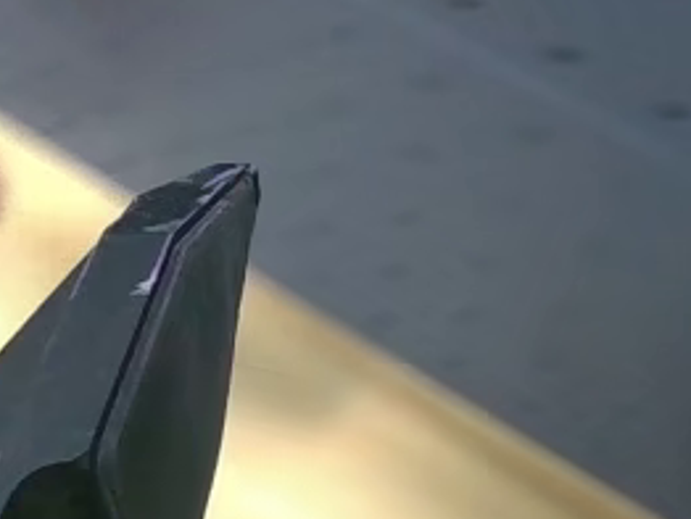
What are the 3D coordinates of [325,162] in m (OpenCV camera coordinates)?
(-0.005, -0.026, 0.275)

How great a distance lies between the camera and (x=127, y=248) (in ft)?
0.339

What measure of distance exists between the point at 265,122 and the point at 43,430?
20.1cm

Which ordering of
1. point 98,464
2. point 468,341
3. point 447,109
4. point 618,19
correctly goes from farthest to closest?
point 468,341 > point 447,109 > point 618,19 > point 98,464

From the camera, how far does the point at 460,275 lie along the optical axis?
27.4 centimetres

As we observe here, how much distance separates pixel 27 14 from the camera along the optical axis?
12.32 inches

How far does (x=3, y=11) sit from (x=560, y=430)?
0.205 meters

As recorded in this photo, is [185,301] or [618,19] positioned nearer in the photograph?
[185,301]

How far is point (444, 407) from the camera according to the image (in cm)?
31.0

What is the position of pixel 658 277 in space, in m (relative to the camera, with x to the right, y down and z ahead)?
(0.071, 0.004, 0.232)

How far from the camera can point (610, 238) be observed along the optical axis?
0.764ft

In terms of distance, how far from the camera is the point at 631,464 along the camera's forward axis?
0.284 metres

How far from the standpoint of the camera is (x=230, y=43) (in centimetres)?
26.6

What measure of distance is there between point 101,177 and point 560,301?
16.5 centimetres

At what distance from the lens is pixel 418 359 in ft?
1.019

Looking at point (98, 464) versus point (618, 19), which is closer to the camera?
point (98, 464)

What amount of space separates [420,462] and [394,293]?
0.048 meters

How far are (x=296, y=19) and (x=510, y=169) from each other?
62 millimetres

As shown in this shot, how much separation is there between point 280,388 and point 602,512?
98 mm

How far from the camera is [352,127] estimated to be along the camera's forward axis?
26.0cm

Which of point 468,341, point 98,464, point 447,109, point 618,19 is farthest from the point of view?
point 468,341

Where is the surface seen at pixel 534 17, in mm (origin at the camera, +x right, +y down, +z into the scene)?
(38, -49, 204)
